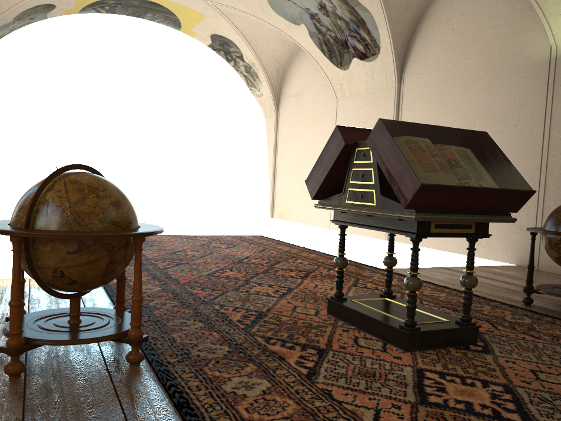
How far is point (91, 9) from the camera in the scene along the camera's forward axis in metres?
19.1

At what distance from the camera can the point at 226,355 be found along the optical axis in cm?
401

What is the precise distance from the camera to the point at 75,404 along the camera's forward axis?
3.09 metres

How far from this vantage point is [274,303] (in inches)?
232

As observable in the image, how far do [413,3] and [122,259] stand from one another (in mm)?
11717

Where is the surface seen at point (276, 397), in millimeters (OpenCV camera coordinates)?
(-26, 1182, 3272)

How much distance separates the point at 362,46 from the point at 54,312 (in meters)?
12.5

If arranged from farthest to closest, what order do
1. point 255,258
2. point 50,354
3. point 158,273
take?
1. point 255,258
2. point 158,273
3. point 50,354

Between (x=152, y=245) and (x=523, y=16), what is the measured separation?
8.79 m

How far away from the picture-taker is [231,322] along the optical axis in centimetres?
499

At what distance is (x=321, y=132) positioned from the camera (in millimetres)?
17967

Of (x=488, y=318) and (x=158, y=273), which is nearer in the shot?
(x=488, y=318)

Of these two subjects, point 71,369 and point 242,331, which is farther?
point 242,331

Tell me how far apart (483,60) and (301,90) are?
879 cm

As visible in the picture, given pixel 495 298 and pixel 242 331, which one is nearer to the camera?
pixel 242 331

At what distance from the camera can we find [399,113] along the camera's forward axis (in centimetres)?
1412

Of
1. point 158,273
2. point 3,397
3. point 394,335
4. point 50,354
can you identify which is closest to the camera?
point 3,397

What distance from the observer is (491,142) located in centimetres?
484

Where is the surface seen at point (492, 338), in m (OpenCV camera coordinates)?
(2.00, 1.21, 4.89)

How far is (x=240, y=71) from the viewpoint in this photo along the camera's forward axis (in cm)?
2175

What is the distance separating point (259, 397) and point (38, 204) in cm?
196

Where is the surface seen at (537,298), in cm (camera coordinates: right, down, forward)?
(353, 121, 714)

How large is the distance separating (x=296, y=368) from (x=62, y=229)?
6.29 ft
